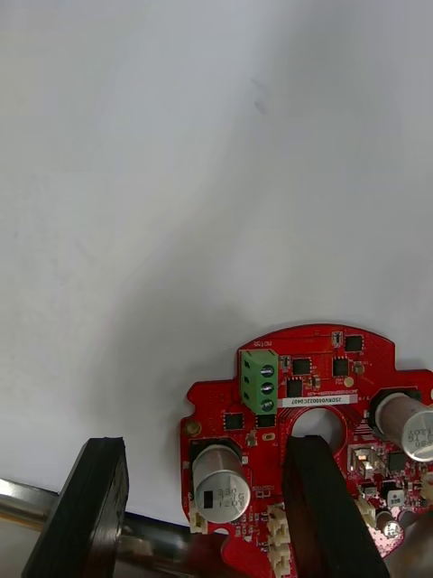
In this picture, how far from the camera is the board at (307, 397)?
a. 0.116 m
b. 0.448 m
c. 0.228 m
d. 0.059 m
a
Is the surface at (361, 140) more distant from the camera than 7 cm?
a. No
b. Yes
b
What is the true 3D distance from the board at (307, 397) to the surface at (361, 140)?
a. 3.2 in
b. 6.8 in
a
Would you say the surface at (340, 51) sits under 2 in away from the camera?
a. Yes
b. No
b
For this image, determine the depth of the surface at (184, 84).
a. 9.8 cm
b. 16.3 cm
a
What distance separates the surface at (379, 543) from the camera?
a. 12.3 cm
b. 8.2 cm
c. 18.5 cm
a
